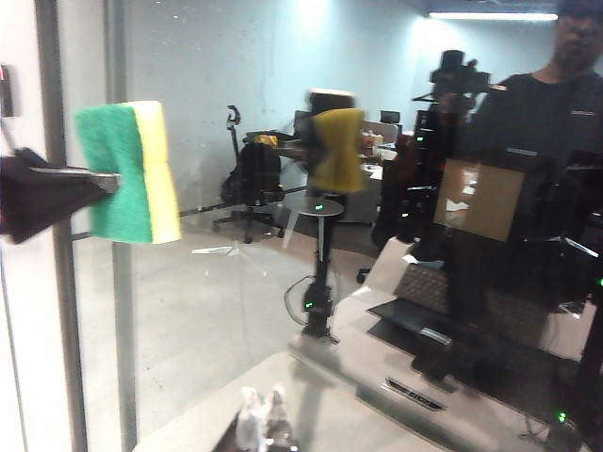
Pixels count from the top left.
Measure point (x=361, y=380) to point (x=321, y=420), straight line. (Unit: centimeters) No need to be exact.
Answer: 16
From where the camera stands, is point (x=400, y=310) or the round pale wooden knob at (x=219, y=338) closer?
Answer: can't see any round pale wooden knob
